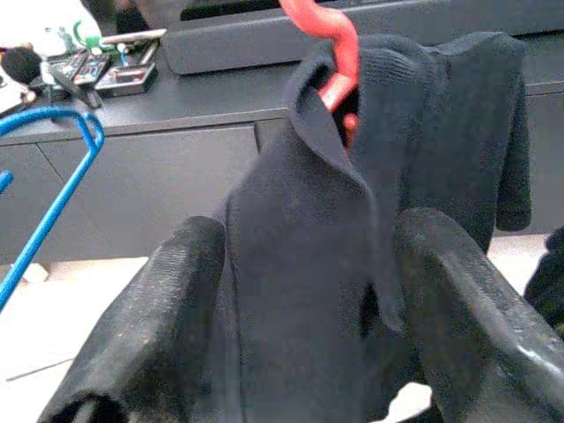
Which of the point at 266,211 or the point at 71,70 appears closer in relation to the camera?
the point at 266,211

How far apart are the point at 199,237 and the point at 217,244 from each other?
0.035ft

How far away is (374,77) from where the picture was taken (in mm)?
111

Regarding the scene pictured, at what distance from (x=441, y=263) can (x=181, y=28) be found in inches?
27.32

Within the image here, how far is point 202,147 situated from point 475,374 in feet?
1.89

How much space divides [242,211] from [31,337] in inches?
43.72

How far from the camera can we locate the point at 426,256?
76mm

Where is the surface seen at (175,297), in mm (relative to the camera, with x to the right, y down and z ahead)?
(-20, 15, 62)

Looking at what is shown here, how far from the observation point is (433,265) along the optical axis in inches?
2.90

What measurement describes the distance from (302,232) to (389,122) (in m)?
0.05

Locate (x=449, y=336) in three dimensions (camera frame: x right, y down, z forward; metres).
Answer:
(0.031, 0.024, 0.067)

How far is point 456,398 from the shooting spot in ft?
0.22

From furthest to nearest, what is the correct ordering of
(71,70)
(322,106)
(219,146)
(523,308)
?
(71,70), (219,146), (322,106), (523,308)

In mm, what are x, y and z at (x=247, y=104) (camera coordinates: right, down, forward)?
(-62, -164, 551)

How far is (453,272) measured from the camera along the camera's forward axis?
67 millimetres

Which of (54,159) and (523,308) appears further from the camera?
(54,159)

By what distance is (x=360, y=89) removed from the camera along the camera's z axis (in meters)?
0.11

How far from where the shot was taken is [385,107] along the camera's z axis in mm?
117

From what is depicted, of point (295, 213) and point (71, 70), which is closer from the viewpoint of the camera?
point (295, 213)

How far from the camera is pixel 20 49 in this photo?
717mm

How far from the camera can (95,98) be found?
0.64 metres

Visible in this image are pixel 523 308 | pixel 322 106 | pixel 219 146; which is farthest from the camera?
pixel 219 146
